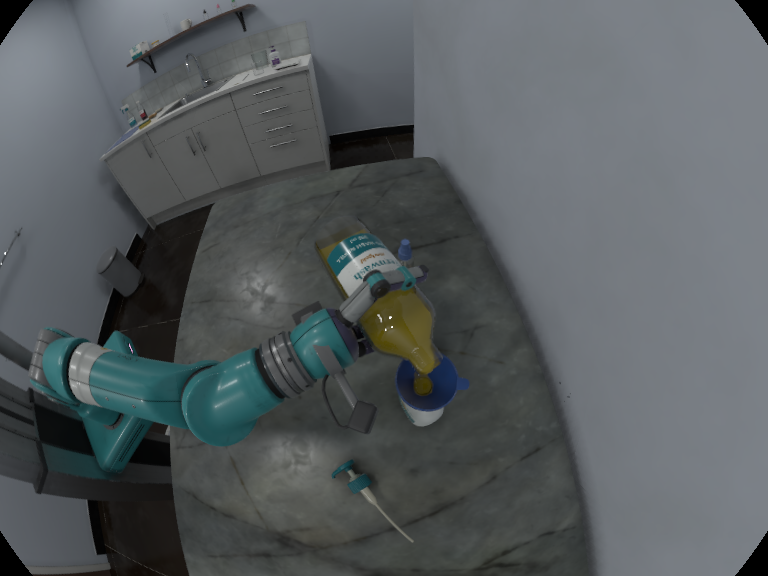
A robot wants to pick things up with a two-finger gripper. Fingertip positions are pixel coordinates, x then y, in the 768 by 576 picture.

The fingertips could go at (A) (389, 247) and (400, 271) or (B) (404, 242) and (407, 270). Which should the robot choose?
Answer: B

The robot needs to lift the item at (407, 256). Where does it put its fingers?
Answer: [[392, 255], [417, 255]]

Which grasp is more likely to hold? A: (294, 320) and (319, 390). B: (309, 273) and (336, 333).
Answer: A

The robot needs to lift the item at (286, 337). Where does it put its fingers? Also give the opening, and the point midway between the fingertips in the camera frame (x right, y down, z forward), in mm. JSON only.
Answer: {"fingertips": [[298, 315], [337, 389]], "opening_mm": 83, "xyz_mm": [-61, 56, 235]}

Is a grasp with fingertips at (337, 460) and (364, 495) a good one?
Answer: Yes

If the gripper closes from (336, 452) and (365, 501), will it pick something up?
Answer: Yes

